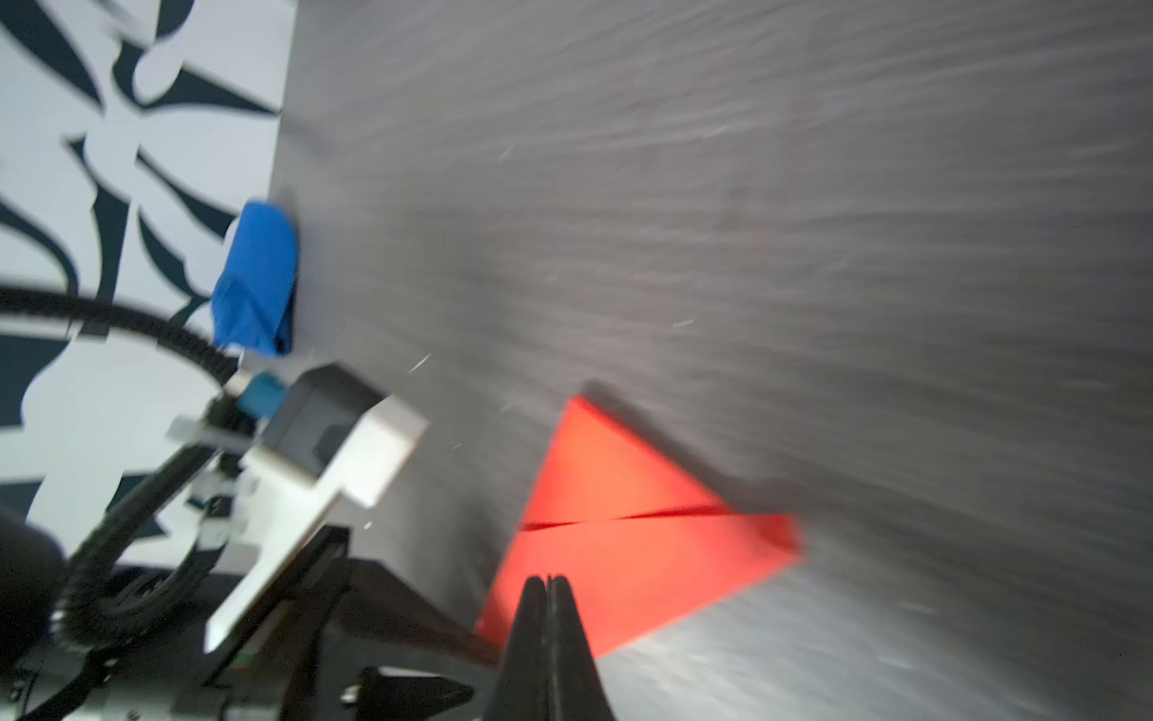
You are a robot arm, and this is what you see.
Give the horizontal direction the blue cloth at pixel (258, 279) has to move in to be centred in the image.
right
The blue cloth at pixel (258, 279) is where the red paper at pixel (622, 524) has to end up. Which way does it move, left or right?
left
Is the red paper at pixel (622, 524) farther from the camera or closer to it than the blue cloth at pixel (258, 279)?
closer
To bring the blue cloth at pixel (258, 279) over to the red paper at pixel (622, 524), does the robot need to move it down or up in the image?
down
